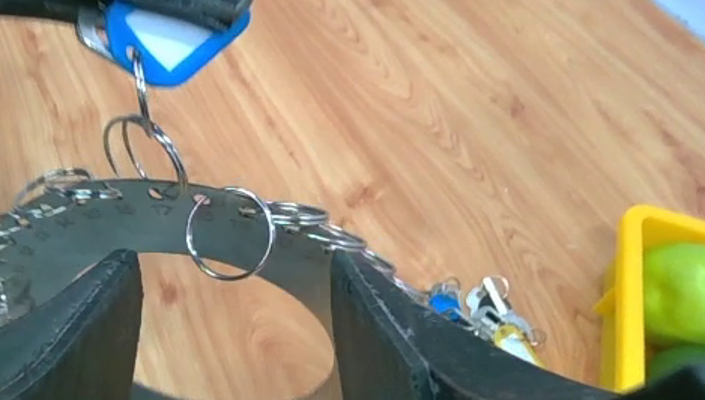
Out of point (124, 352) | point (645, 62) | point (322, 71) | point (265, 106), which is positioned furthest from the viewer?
point (645, 62)

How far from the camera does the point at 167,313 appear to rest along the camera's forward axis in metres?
0.425

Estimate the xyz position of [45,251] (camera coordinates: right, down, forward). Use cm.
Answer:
(-8.3, 1.4, 16.4)

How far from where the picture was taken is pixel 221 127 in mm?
533

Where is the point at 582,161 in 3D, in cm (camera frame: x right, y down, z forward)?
(18.8, -3.2, 57.9)

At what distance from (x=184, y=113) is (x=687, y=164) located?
429 mm

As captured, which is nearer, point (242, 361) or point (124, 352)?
point (124, 352)

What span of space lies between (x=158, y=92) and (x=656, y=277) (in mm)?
398

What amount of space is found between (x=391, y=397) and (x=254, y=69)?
516mm

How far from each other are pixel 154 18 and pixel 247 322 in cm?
32.6

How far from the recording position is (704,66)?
2.254 ft

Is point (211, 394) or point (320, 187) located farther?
point (320, 187)

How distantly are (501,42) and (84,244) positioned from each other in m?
0.567

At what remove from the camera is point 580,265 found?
513 millimetres

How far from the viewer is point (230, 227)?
15.4cm

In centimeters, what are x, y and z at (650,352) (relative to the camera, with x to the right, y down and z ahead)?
(18.4, 9.6, 44.5)

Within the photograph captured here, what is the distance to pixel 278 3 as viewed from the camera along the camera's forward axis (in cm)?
64.3

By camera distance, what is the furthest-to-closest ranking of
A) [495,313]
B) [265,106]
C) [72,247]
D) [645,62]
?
[645,62]
[265,106]
[495,313]
[72,247]

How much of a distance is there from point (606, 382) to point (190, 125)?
356mm

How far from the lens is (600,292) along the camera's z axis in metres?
0.501

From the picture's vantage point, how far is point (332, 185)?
51.7 centimetres

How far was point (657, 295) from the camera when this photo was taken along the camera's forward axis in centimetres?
44.3

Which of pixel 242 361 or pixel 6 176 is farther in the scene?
pixel 6 176
